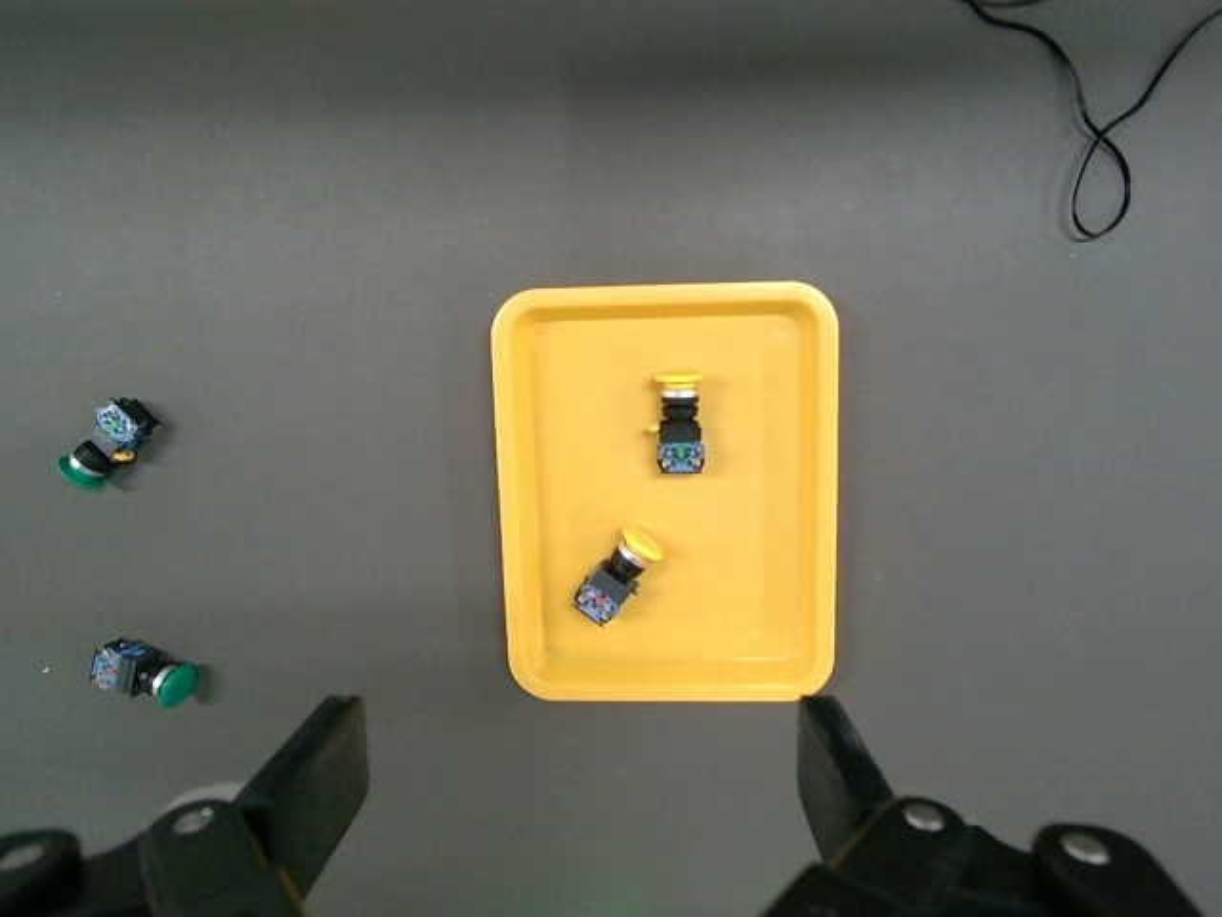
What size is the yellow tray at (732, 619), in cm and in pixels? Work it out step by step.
True size ≈ 33.1 cm
Edges: (665, 287), (665, 700)
Size in pixels = 700 - 287 = 413 px
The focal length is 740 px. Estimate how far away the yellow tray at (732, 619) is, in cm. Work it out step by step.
Distance = focal length × true size / size in pixels = 740 × 33.1 / 413 = 59.3 cm
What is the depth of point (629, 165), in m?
0.57
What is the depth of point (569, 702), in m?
0.64
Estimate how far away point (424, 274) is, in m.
0.60
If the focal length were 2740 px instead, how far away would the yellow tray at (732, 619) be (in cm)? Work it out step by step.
Distance = focal length × true size / size in pixels = 2740 × 33.1 / 413 = 219.6 cm
